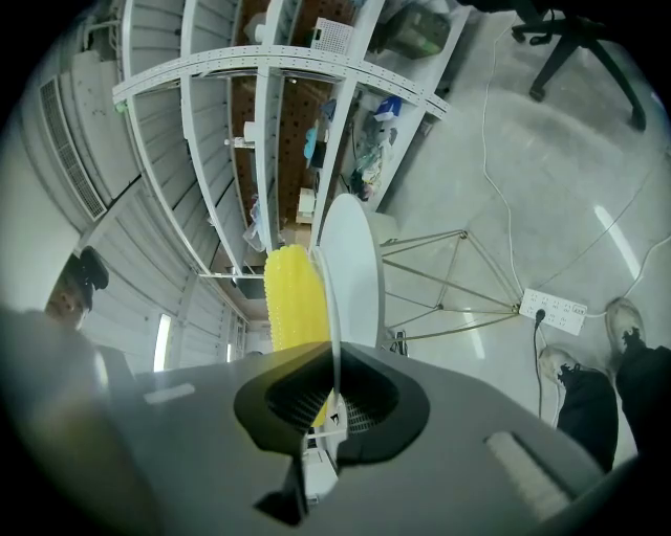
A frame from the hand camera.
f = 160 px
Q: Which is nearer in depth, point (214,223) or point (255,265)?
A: point (214,223)
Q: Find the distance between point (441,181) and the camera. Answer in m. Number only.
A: 0.71
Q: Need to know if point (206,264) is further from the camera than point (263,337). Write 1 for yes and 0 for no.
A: 0
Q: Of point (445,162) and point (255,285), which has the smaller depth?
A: point (445,162)
